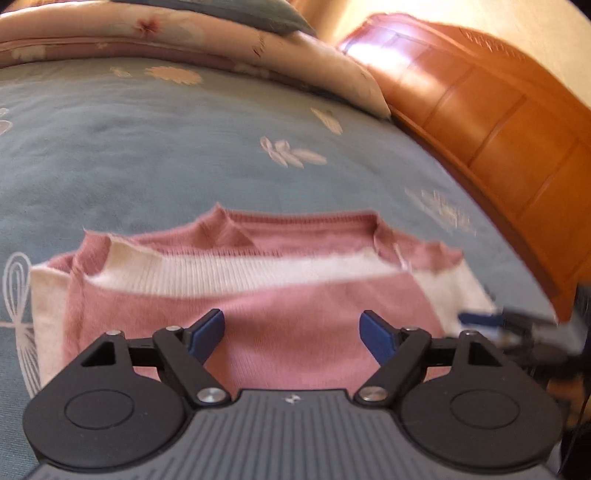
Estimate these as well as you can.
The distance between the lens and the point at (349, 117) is seventy-seven centimetres.
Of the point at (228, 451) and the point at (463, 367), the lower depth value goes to the point at (228, 451).
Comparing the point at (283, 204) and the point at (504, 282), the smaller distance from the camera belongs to the point at (283, 204).
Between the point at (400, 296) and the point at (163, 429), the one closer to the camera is the point at (163, 429).
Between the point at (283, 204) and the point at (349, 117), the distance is sixty-one centimetres.
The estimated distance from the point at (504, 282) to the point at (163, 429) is sixty centimetres.
